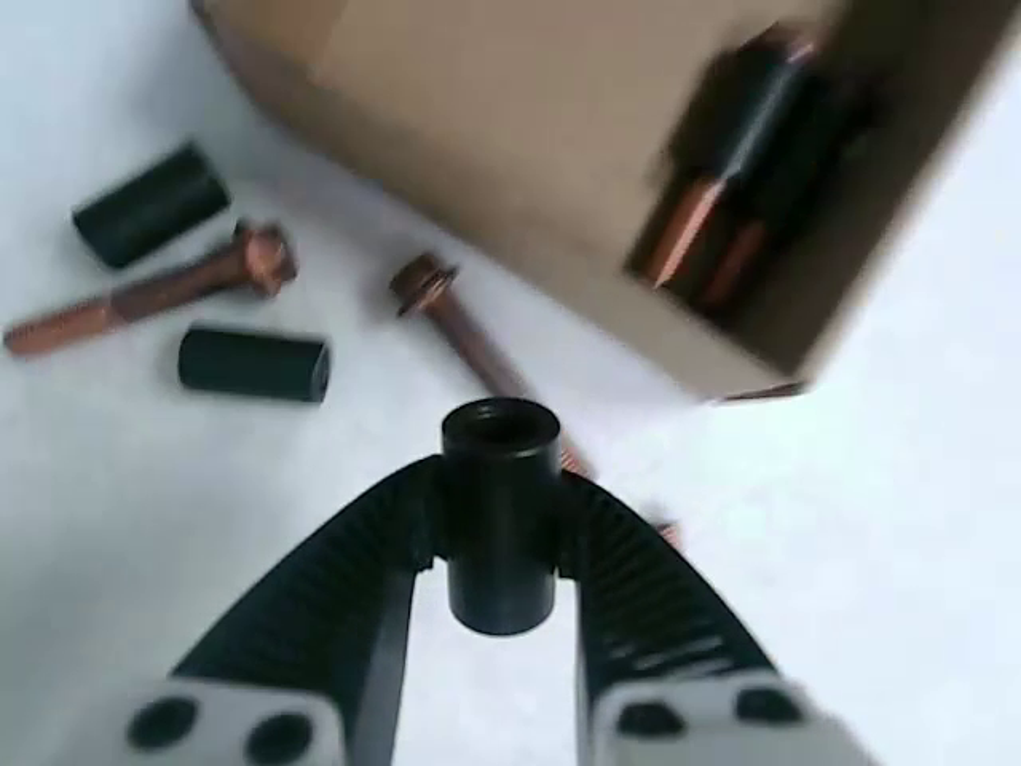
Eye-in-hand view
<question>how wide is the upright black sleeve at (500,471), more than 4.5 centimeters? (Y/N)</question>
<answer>N</answer>
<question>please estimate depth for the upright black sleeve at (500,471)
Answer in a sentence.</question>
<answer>The camera is separated from the upright black sleeve at (500,471) by 11.7 centimeters.</answer>
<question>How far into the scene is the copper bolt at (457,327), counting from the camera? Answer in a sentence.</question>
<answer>The copper bolt at (457,327) appears at a camera distance of 18.3 centimeters.</answer>
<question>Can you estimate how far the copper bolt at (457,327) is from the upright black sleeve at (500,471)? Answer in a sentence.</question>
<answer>Taking depth into account, the upright black sleeve at (500,471) and the copper bolt at (457,327) are 7.3 centimeters apart.</answer>
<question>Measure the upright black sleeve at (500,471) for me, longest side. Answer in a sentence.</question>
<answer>The overall length of the upright black sleeve at (500,471) works out to 4.4 centimeters.</answer>
